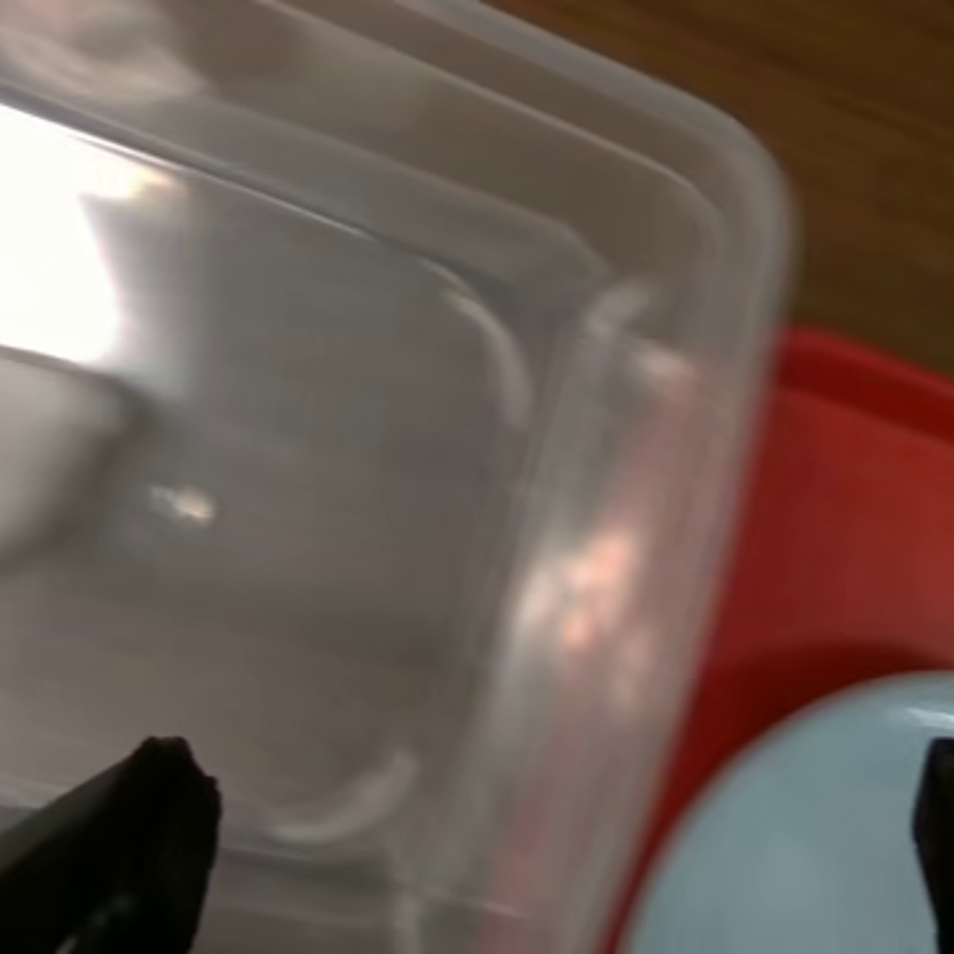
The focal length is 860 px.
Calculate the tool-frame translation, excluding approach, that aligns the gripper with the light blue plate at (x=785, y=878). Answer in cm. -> 6.3 centimeters right, 13.7 centimeters down
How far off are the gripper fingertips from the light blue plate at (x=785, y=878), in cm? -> 18.0 centimeters
